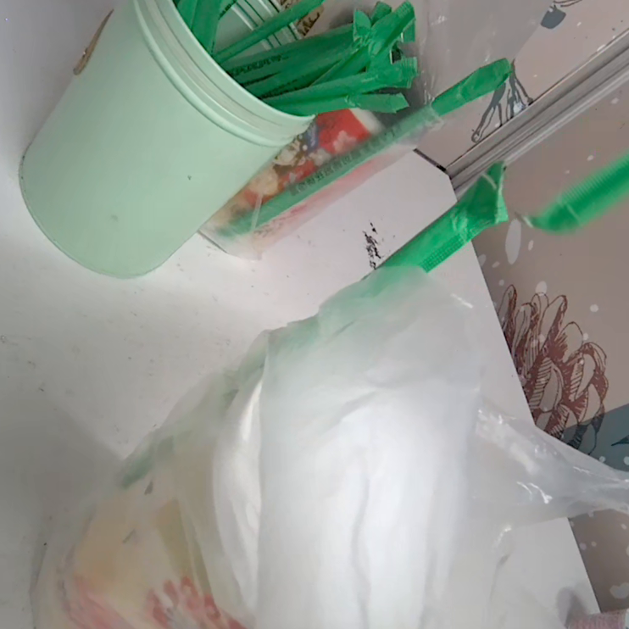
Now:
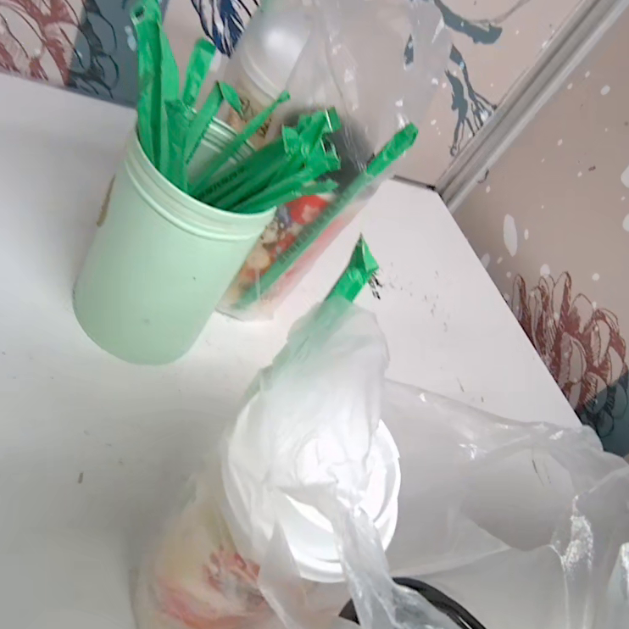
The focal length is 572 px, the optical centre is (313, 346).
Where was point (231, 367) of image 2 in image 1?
[202, 305]
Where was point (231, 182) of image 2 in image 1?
[262, 70]
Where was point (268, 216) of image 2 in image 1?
[302, 124]
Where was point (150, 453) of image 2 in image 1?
[84, 387]
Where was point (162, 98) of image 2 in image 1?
out of view
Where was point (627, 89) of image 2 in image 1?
out of view
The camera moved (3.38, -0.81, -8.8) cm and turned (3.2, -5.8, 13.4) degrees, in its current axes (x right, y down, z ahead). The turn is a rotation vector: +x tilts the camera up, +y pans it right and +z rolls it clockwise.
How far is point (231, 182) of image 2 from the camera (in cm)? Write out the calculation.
In image 1: (262, 70)
Lens distortion: small, but non-square pixels can throw off triangulation
Depth ≈ 42.4 cm
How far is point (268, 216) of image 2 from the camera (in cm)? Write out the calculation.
In image 1: (302, 124)
Lens distortion: small, but non-square pixels can throw off triangulation
Depth ≈ 39.0 cm
